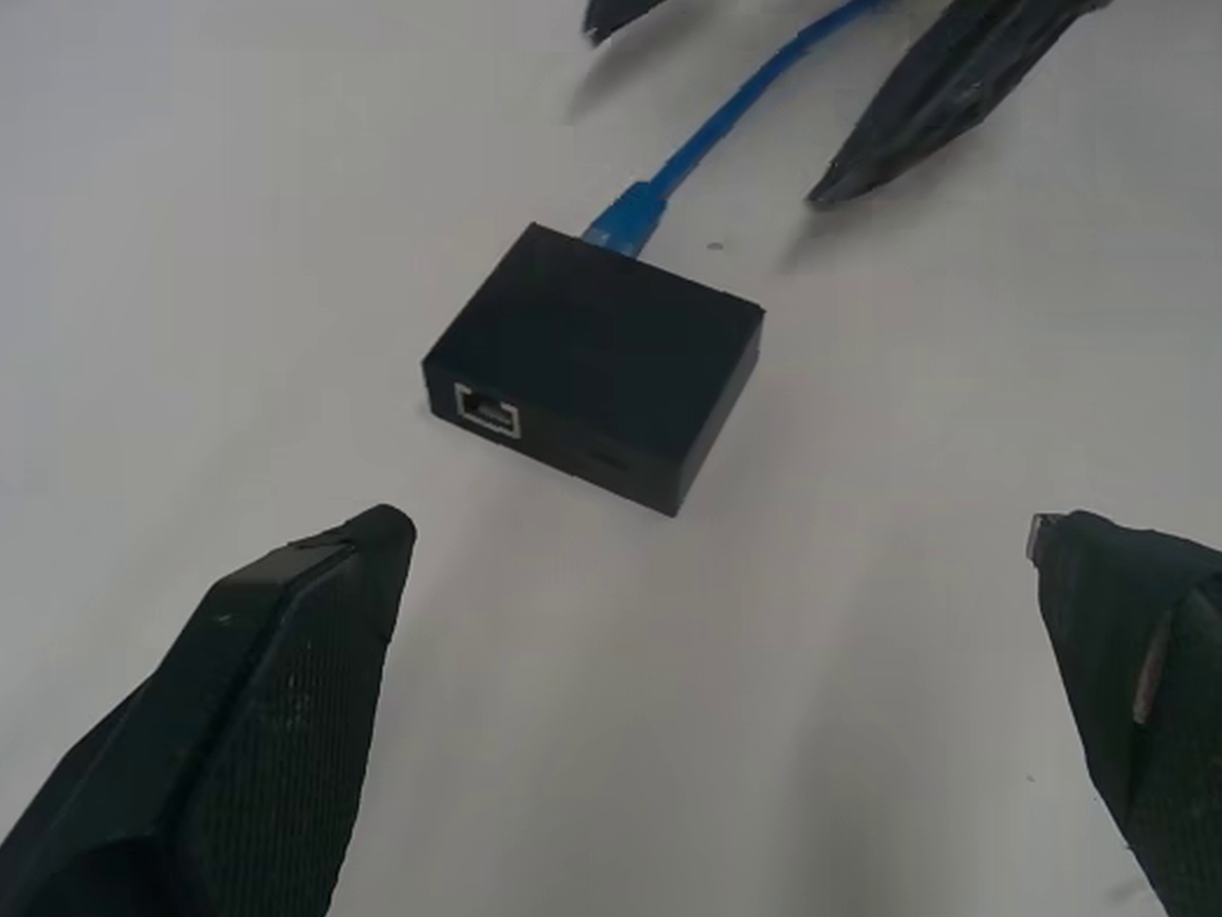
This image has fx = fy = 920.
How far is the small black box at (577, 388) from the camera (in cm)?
20.0
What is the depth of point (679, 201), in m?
0.236
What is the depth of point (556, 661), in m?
0.174
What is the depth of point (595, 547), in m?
0.189
